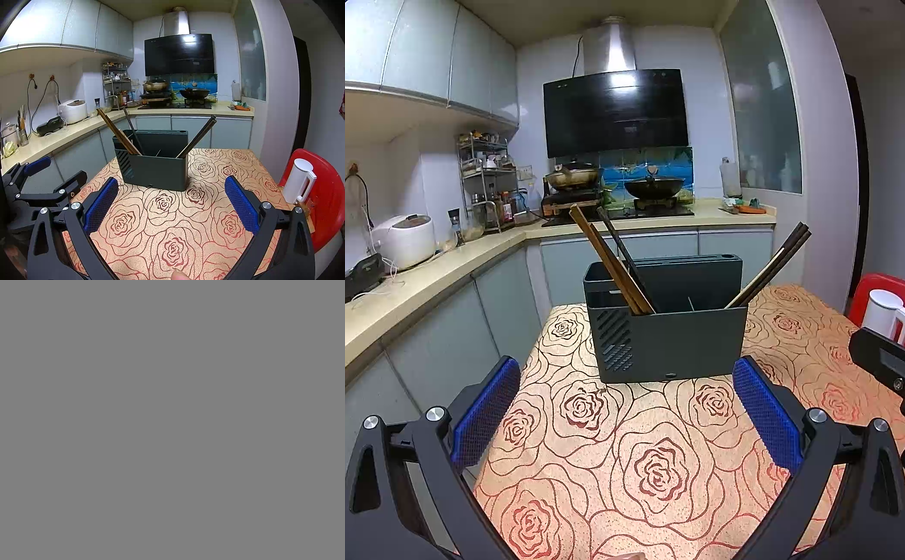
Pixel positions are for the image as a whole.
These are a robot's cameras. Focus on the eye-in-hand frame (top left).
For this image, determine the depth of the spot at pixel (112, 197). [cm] 9.9 centimeters.
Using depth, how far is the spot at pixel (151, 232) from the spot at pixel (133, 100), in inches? 58.2 inches.
